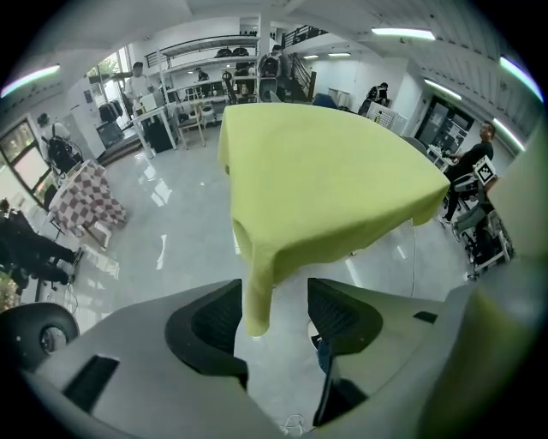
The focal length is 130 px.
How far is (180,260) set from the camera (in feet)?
3.565

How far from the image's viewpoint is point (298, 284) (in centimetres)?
111.4

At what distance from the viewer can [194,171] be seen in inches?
72.52

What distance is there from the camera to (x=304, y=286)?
1.102 m

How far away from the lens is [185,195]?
156.0cm

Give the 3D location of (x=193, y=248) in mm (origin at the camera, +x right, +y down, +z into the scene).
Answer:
(-841, 313, 1174)

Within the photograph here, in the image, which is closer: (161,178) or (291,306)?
(291,306)

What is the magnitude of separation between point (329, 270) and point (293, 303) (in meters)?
0.465

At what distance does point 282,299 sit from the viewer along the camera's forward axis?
1033 millimetres

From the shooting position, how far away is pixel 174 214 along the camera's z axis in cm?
137.7

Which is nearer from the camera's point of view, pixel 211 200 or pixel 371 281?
pixel 371 281

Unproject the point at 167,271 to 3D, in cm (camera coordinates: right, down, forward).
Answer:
(-107.7, 53.2, 100.6)

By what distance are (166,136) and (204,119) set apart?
1262 millimetres

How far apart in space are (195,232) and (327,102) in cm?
301.1

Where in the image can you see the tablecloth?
(254, 291)

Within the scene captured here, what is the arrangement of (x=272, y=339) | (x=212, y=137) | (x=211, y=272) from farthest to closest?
1. (x=212, y=137)
2. (x=211, y=272)
3. (x=272, y=339)

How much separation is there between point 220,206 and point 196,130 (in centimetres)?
311.6

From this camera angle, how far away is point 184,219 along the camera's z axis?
53.07 inches
